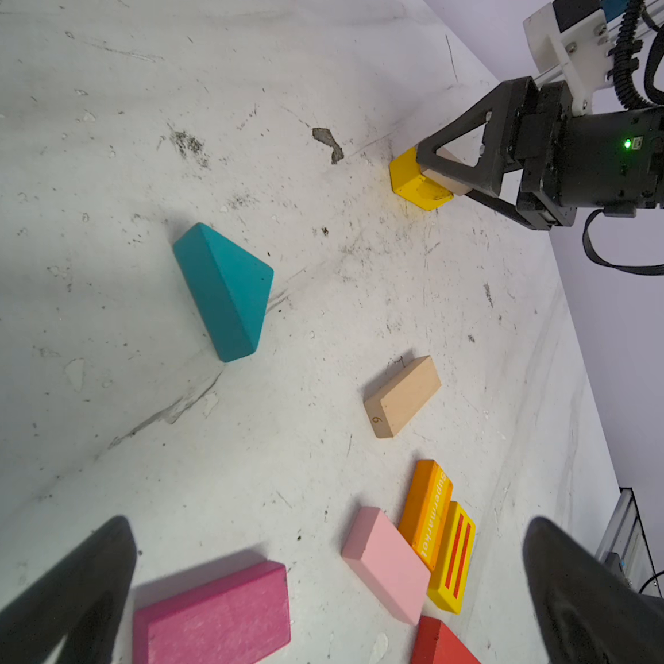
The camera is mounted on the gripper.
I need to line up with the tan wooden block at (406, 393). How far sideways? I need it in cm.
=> right: 5.3
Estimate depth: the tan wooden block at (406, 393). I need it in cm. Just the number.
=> 26.9
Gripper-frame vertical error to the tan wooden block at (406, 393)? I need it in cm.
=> down: 7.5
